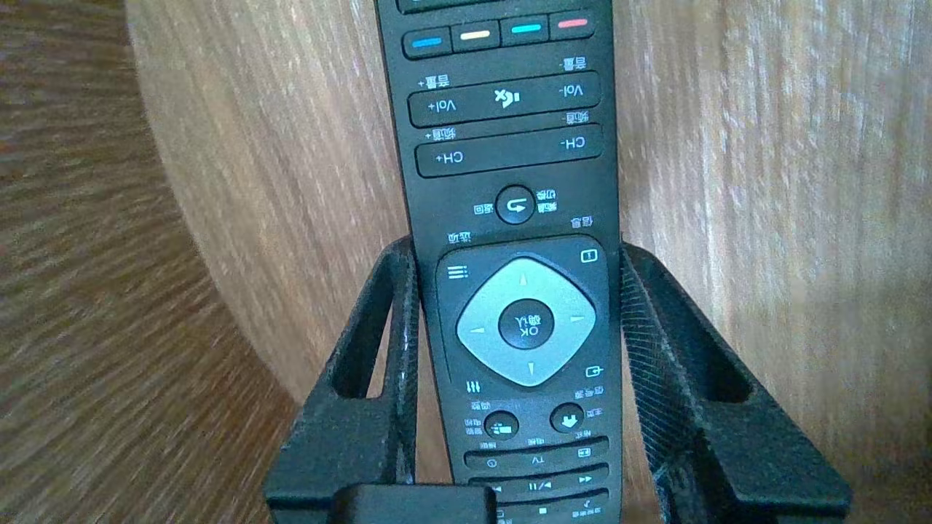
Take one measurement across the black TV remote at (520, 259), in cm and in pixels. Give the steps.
Real size ≈ 4.6 cm
Edges: (418, 264), (618, 256)
Size in the image = √((618 − 418)² + (264 − 256)²) = 200 px
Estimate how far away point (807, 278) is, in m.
0.139
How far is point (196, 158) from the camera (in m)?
0.138
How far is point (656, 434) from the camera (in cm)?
8.9
